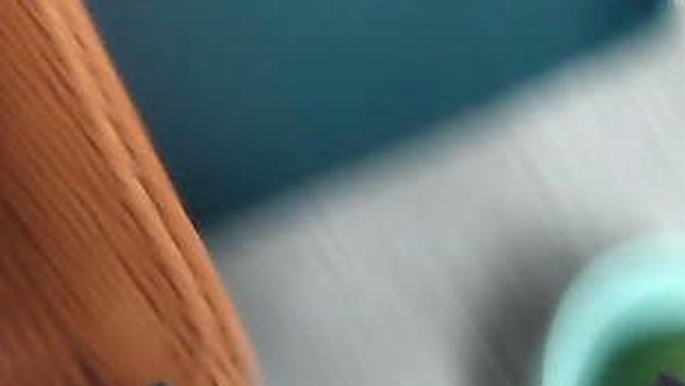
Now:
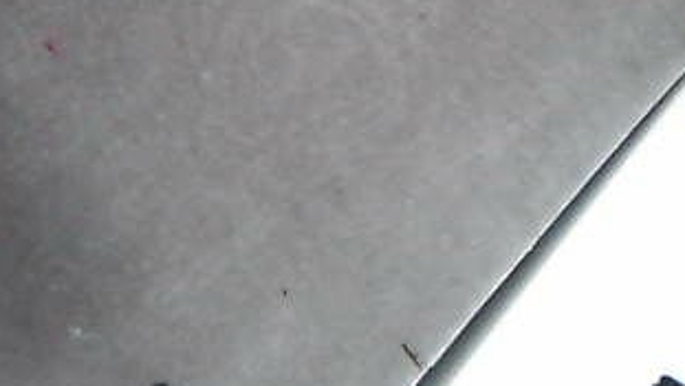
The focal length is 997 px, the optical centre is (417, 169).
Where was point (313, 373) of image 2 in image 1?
out of view
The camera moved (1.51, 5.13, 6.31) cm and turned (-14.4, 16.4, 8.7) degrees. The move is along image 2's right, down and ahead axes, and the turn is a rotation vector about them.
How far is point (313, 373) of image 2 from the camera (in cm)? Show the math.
In image 1: out of view, so can't triangulate
Depth ≈ 29.6 cm
